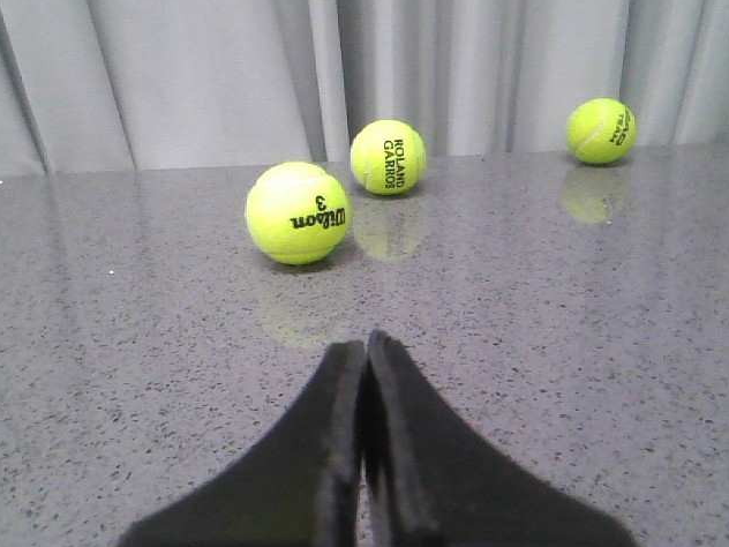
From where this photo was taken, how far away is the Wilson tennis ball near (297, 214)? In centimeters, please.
34.4cm
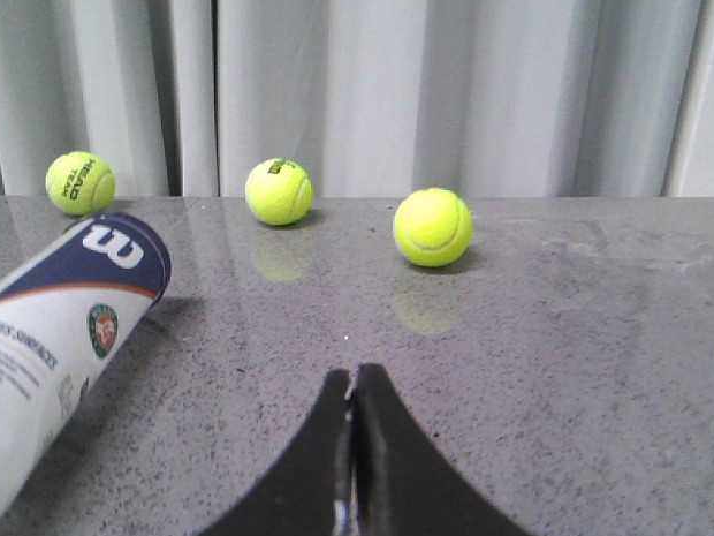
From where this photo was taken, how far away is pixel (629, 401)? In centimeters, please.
32.2cm
